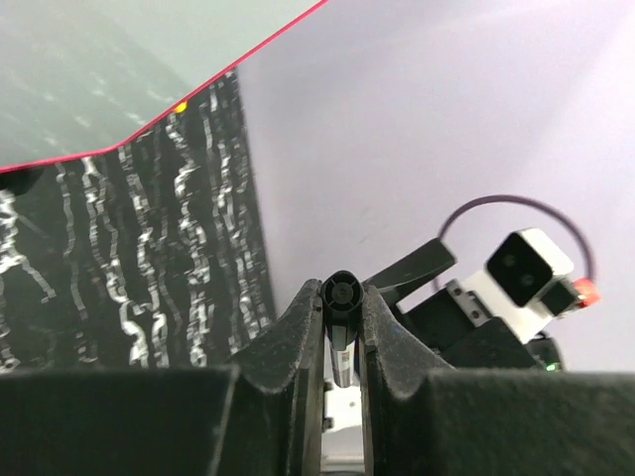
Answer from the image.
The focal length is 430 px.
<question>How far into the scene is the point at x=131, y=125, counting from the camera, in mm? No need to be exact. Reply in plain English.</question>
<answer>Looks like 397 mm.</answer>
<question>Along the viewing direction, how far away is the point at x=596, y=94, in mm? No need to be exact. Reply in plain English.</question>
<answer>It's about 679 mm away.</answer>
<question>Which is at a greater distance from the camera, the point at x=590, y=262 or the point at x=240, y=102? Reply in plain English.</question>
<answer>The more distant is the point at x=240, y=102.</answer>
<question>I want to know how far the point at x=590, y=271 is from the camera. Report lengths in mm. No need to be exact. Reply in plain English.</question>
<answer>692 mm or so.</answer>
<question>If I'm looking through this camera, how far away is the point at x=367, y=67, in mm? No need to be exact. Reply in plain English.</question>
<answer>Estimated at 784 mm.</answer>
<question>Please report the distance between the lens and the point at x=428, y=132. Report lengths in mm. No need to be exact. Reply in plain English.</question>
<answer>The depth is 763 mm.</answer>
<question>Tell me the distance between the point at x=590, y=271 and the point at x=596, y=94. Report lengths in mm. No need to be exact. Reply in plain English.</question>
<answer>About 296 mm, straight-line.</answer>
